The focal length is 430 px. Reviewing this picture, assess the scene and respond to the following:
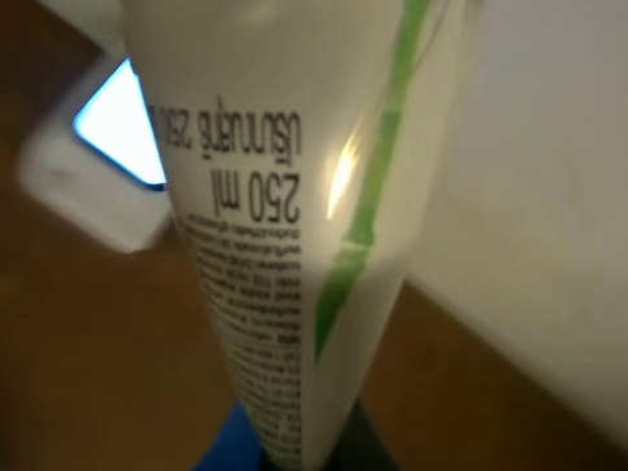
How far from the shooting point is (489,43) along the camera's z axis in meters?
0.257

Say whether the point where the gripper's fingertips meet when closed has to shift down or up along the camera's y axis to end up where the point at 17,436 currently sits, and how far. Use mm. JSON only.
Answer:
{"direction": "down", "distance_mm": 91}

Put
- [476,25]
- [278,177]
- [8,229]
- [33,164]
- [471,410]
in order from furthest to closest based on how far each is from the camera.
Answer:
1. [471,410]
2. [33,164]
3. [8,229]
4. [476,25]
5. [278,177]

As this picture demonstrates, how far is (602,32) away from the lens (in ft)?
0.762

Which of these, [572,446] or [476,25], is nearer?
[476,25]

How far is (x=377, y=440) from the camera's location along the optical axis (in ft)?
0.208

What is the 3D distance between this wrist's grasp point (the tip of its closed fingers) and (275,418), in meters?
0.030

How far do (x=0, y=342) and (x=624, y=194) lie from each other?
0.436m

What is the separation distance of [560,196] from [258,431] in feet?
1.089

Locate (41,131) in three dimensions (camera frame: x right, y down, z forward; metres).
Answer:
(-0.214, -0.082, 0.322)

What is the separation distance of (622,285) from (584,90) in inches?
8.05

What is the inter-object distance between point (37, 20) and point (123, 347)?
0.285 m

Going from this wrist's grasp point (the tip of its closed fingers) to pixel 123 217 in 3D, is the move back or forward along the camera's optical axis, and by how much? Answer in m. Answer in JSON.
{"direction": "forward", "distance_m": 0.200}

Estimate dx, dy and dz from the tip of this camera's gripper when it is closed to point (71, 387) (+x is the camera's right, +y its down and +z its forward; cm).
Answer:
(-16.0, 6.9, 18.5)

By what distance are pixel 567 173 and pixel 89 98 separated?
1.102ft

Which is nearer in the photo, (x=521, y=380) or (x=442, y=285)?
(x=442, y=285)

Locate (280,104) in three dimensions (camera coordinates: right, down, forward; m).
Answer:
(-0.004, -0.017, 0.054)

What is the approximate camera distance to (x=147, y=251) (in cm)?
33.7

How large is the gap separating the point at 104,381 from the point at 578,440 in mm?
578

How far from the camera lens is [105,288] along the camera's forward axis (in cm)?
31.1

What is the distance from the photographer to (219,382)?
1.096 feet

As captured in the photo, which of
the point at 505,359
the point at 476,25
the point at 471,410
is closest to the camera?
the point at 476,25

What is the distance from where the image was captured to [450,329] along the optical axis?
1.625 feet

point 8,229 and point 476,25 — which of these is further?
point 8,229

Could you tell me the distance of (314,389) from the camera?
65 millimetres

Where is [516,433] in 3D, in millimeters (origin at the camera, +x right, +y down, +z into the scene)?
(234, 229, 498)

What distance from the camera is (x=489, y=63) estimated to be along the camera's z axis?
0.872ft
